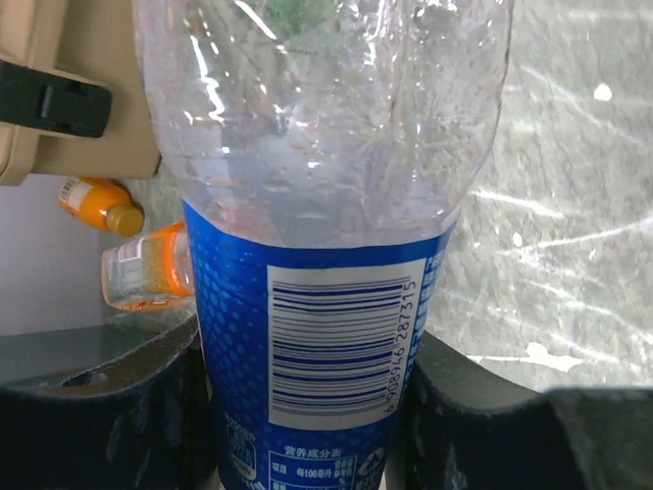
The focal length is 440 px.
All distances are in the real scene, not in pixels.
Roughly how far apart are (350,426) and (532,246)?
263 millimetres

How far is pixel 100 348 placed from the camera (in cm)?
46.7

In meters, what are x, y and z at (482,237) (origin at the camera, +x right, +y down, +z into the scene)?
(0.114, -0.006, 0.323)

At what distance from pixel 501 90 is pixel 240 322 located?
11.90 inches

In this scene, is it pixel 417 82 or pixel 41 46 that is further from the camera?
pixel 41 46

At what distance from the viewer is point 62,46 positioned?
38.6 cm

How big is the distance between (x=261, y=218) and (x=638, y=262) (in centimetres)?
28.5

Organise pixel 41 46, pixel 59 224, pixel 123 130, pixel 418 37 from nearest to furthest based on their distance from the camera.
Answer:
pixel 418 37, pixel 41 46, pixel 123 130, pixel 59 224

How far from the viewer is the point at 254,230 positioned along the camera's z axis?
0.224 feet

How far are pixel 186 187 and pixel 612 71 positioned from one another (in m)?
0.304

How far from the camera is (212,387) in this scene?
0.301ft

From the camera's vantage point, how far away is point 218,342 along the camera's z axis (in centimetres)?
8.2

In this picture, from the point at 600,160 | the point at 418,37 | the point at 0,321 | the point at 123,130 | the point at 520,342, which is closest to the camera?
the point at 418,37

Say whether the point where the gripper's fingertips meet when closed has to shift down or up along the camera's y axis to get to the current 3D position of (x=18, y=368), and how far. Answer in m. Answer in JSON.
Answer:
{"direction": "down", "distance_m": 0.090}

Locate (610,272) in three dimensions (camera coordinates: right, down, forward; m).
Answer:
(0.180, 0.017, 0.277)

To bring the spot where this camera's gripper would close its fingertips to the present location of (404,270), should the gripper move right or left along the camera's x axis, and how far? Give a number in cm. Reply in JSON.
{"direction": "right", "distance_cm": 1.9}

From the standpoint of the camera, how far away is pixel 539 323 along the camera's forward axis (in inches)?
11.87

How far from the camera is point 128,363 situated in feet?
0.279

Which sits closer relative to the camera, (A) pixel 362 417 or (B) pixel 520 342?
(A) pixel 362 417

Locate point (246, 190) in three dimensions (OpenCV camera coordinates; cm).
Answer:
(-1.2, -0.8, 6.8)

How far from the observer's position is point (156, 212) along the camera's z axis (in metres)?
0.554

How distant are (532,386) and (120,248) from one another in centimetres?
36.2

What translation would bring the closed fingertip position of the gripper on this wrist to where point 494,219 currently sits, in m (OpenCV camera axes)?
(0.127, -0.036, 0.169)

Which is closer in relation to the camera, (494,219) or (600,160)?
(600,160)

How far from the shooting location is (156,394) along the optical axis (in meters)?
0.070

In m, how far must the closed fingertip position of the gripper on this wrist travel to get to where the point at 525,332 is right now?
0.218
